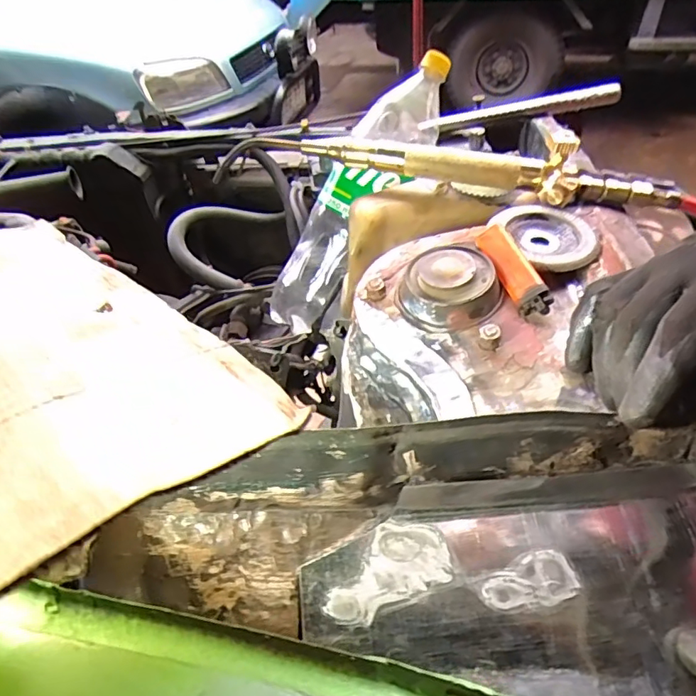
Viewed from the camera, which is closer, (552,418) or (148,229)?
(552,418)

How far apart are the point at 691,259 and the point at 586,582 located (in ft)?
0.576

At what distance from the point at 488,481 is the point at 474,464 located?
0.046 ft

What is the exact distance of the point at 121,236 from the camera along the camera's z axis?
2.425ft

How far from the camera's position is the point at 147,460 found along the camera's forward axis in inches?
5.34

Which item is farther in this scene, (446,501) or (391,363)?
(391,363)

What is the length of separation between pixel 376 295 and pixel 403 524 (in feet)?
0.576

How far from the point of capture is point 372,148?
473 mm

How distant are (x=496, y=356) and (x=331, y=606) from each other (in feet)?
0.615

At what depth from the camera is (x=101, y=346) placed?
0.177 metres

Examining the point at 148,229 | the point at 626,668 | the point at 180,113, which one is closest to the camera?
the point at 626,668

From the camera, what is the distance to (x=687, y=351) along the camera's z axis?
0.249 metres

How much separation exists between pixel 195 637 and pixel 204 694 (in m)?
0.038

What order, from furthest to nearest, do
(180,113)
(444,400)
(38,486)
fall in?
(180,113) > (444,400) > (38,486)

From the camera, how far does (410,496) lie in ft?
0.952

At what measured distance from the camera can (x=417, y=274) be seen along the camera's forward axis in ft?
1.275

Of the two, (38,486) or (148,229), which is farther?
(148,229)

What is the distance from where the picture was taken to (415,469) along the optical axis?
283 millimetres

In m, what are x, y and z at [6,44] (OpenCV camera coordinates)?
(-1.221, -1.087, 1.851)

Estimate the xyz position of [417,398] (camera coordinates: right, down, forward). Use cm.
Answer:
(4.8, 3.5, 36.1)

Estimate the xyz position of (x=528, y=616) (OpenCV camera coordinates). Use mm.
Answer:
(93, 138, 270)

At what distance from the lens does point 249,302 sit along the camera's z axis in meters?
0.690

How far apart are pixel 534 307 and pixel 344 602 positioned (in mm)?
229
